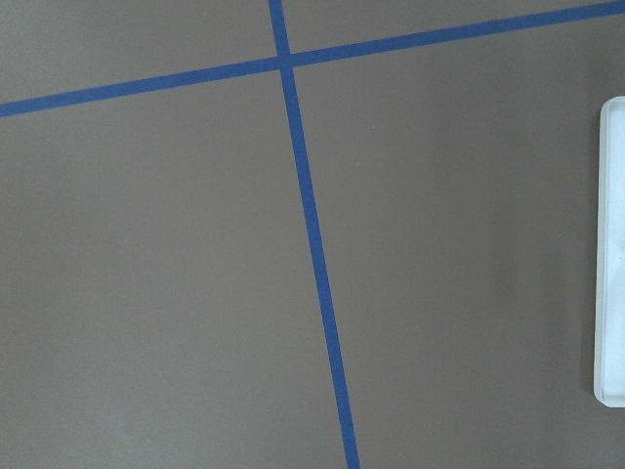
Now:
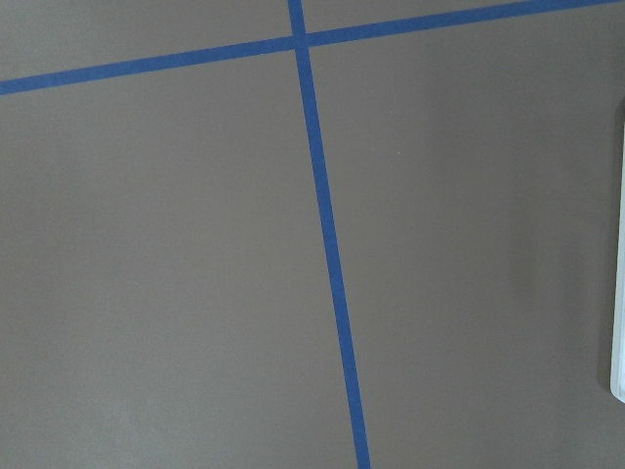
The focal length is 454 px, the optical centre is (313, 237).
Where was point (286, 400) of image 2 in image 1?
[277, 408]
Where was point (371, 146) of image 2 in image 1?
[355, 159]
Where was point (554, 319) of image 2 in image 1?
[536, 324]
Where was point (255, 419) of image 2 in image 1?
[247, 428]
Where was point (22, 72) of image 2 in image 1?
[19, 95]
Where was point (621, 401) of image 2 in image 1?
[604, 404]
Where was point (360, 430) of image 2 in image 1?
[350, 436]
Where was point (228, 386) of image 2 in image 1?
[220, 395]
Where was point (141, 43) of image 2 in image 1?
[132, 66]
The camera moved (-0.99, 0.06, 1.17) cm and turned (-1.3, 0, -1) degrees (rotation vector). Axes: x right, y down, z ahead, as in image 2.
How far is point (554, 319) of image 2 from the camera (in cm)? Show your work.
In image 1: (536, 324)
Lens distortion: small
Without the rotation = (536, 324) rotated by (1.3, 0, 1) degrees = (534, 317)
Disparity in x = 534 - 554 = -20 px
Pixels from centre = 534 - 313 = 221 px
Depth = (focal length · move right - pixels from centre · move ahead) / disparity = (454 · (-0.99) - 221 · 1.17) / (-20) = (-449.46 - 258.57) / (-20) = -708.03 / (-20) = 35.4 cm
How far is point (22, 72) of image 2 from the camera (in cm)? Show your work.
In image 1: (19, 95)
Lens distortion: small
Without the rotation = (19, 95) rotated by (1.3, 0, 1) degrees = (19, 78)
Disparity in y = 78 - 72 = 6 px, too small to triangulate
Estimated depth ≈ 33.5 cm
